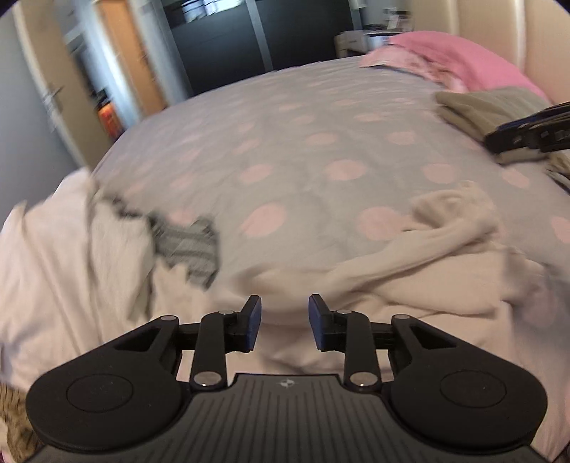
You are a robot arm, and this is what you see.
Point x=310, y=197 and point x=406, y=138: which of them is farther from the lens?
point x=406, y=138
Camera distance of point x=289, y=224?
approximately 42 centimeters
How far into the scene is point x=244, y=60, counting from the camera?
approximately 200 centimeters
